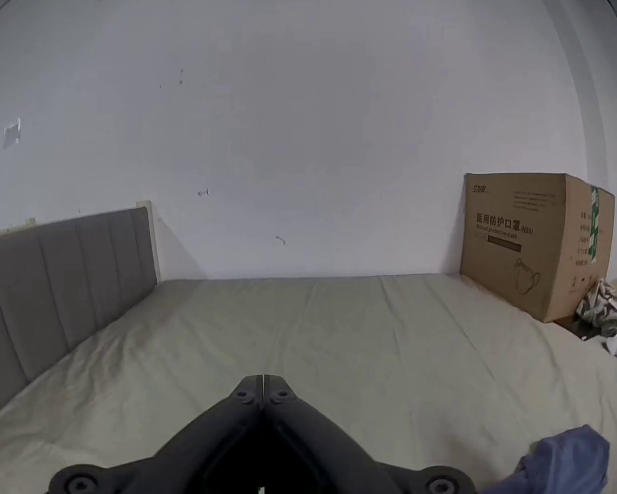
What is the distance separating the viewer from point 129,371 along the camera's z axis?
0.443 meters

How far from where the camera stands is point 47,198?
97.6cm

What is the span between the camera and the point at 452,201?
118.0 centimetres

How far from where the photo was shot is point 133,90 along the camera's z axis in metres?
0.937

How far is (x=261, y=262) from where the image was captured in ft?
3.820

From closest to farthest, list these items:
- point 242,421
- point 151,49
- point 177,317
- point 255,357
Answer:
point 242,421, point 255,357, point 177,317, point 151,49

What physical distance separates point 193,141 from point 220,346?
88.8 centimetres

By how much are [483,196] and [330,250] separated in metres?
0.773

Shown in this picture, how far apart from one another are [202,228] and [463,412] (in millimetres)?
1131

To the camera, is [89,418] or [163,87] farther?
[163,87]

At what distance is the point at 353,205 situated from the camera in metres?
1.146

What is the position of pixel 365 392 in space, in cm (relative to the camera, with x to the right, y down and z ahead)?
(11.9, 27.6, 45.3)

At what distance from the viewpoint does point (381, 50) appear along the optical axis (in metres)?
0.999

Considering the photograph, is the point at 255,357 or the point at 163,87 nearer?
the point at 255,357

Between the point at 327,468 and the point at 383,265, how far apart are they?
3.979ft

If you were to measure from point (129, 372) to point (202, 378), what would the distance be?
0.583 feet

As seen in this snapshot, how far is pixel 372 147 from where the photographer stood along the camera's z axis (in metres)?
1.099

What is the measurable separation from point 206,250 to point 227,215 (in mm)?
190

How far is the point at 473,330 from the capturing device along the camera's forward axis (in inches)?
26.31

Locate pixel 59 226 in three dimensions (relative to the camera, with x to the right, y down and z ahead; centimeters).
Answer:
(-65.7, -7.0, 48.5)

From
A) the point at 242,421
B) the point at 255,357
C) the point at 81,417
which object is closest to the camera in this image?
the point at 242,421

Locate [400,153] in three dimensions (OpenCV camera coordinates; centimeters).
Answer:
(42.4, -42.0, 111.4)

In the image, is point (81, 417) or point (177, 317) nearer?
point (81, 417)
